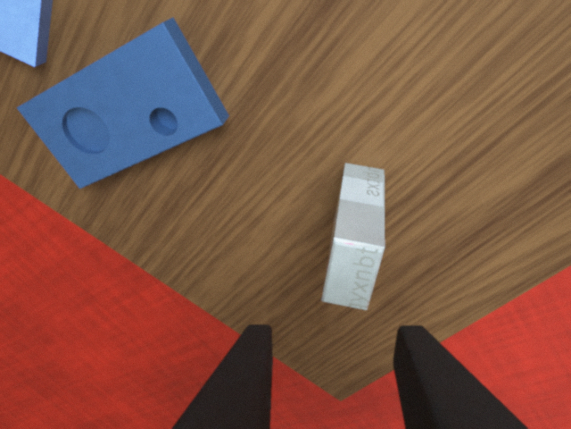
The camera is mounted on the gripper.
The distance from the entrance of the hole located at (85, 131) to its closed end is 0.004 m.
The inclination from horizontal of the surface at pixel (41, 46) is 89 degrees.
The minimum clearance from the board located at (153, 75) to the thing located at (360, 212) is 0.053 m.
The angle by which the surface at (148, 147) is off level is 0 degrees.
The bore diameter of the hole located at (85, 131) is 0.021 m.
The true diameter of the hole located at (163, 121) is 0.012 m.
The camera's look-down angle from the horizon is 56 degrees.
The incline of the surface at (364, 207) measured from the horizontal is 90 degrees.
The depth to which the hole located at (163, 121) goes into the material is 0.008 m.
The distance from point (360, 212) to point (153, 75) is 0.095 m.
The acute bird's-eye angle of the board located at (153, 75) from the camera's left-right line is 27 degrees.
